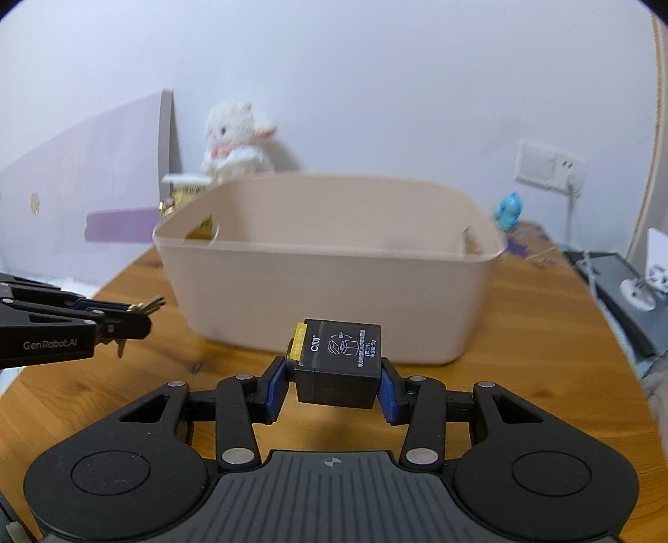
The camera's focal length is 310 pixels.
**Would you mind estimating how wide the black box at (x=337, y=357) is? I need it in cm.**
About 3.6 cm

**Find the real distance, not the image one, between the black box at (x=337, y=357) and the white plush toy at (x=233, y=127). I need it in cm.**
About 53.3 cm

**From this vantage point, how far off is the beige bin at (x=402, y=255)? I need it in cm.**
About 18.6 cm

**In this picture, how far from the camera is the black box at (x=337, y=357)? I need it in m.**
About 0.124 m

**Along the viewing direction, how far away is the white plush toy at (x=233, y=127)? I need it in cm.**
About 49.6 cm

